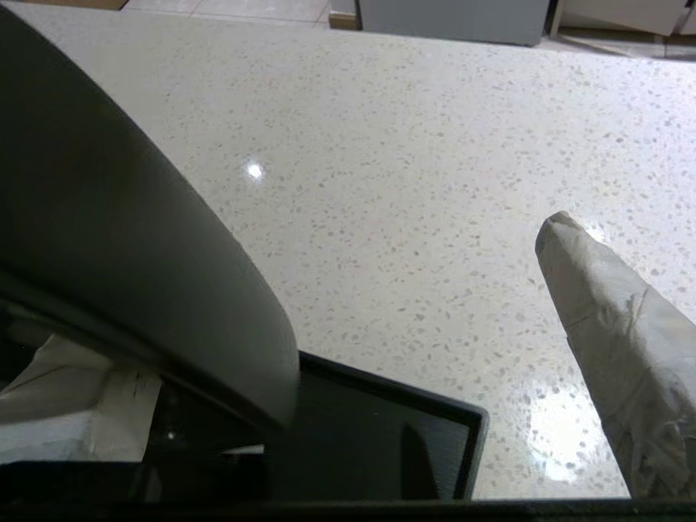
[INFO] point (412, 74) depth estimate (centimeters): 34.9
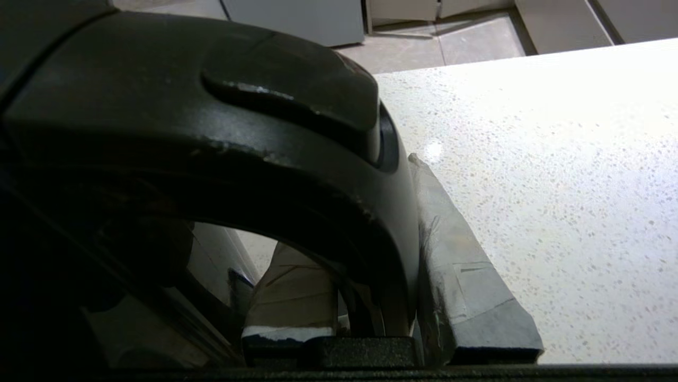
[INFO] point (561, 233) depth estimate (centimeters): 32.3
